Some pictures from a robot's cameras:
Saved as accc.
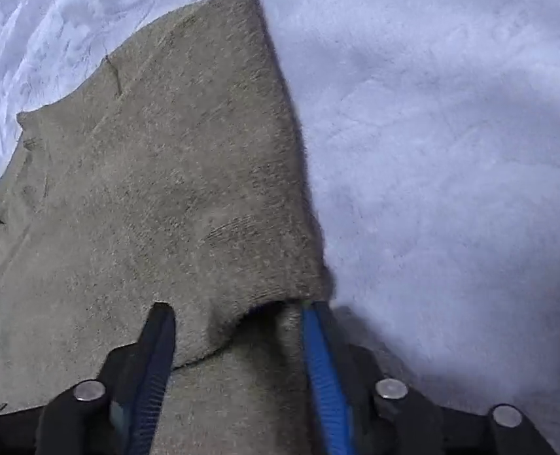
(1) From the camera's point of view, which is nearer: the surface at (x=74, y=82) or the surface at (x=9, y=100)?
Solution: surface at (x=74, y=82)
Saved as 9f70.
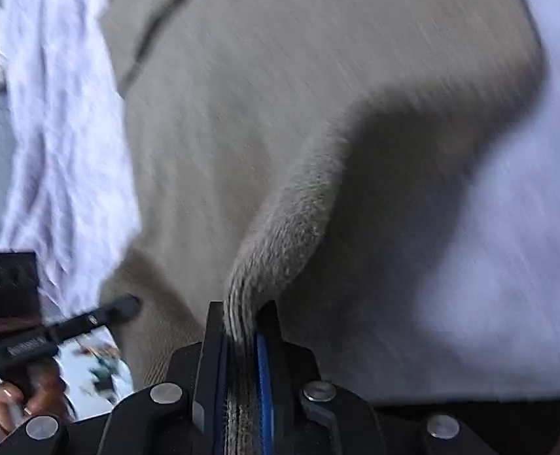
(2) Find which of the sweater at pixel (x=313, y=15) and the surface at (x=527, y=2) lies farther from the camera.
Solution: sweater at pixel (x=313, y=15)
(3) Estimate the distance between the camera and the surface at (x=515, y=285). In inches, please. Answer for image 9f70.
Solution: 3.8
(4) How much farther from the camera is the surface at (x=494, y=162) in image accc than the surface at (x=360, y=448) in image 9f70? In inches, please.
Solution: 1.2
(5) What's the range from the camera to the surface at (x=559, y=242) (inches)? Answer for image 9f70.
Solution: 3.5
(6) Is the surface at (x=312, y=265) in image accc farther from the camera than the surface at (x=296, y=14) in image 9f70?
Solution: Nope.
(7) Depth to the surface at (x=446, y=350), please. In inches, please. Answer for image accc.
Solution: 3.6
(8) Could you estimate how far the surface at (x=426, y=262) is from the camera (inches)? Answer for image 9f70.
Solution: 4.6
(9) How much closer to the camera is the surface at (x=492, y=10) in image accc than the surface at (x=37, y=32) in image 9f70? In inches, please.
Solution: 25.9
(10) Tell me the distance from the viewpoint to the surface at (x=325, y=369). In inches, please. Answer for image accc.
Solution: 3.4
